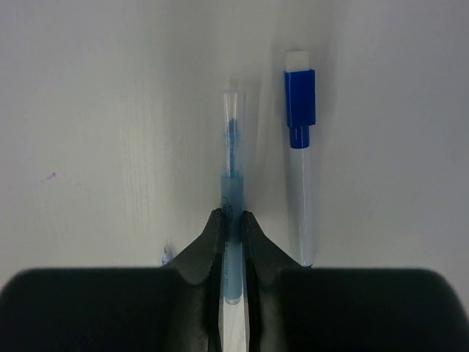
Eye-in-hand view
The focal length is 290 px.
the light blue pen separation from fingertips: 22 millimetres
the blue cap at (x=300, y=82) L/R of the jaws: right
